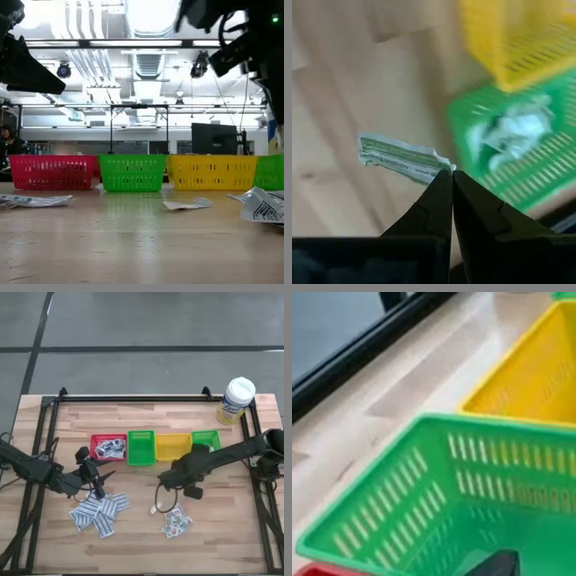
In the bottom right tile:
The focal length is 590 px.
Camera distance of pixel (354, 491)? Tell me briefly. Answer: Close to 31 centimeters.
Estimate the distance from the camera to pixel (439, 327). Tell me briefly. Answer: 59 centimeters, roughly.
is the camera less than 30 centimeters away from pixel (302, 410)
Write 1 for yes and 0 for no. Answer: 0
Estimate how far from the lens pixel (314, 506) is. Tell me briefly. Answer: Close to 41 centimeters.
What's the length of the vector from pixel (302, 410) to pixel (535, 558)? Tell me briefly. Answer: Estimated: 28 centimeters.
